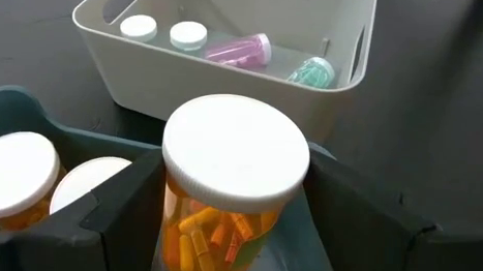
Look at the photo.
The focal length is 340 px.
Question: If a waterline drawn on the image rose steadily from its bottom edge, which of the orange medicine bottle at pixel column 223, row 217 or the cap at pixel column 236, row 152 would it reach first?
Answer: the orange medicine bottle

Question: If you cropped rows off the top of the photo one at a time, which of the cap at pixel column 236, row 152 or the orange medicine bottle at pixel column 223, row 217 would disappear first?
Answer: the cap

